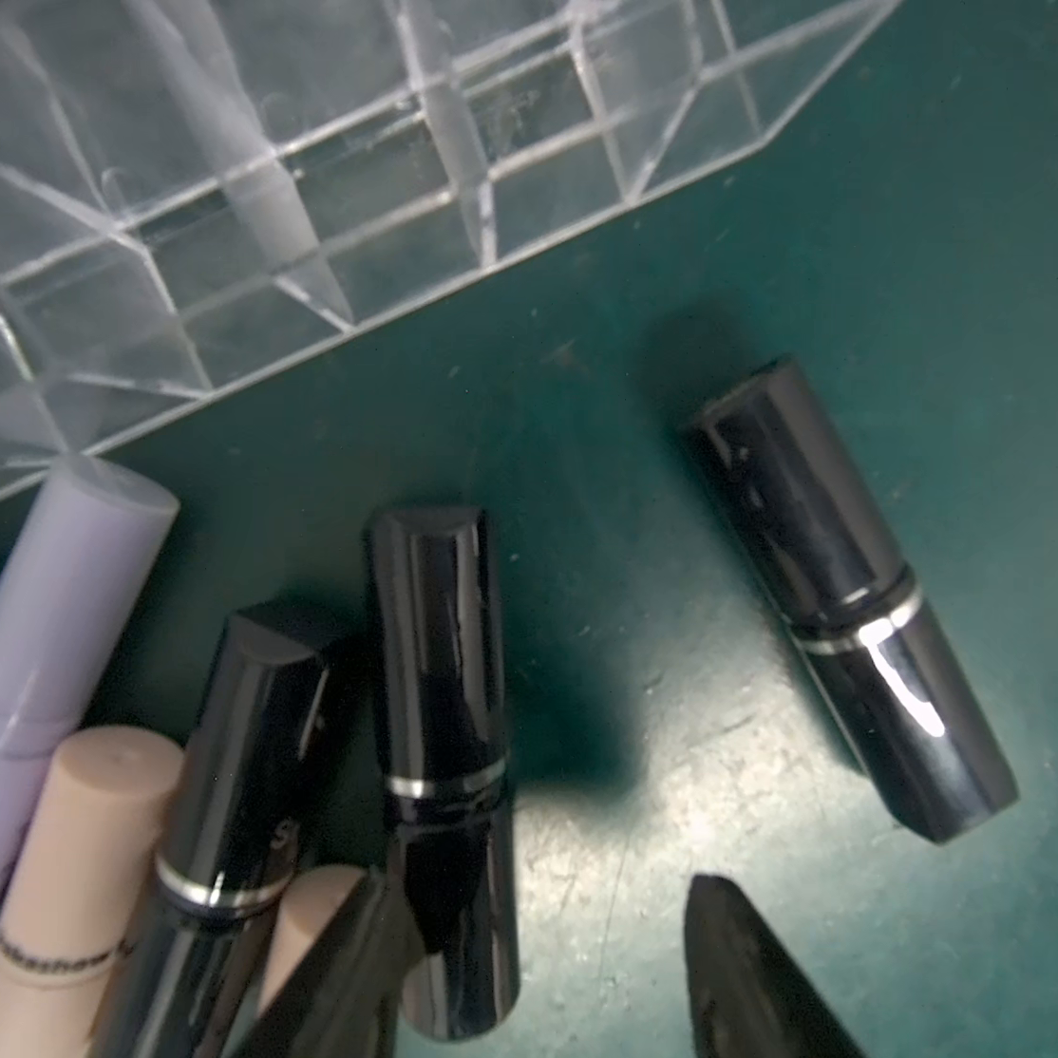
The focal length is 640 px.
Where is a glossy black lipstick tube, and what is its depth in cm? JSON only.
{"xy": [763, 441], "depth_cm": 9.1}
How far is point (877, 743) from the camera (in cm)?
9.8
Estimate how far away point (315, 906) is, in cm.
10.4
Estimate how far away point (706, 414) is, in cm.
9.3
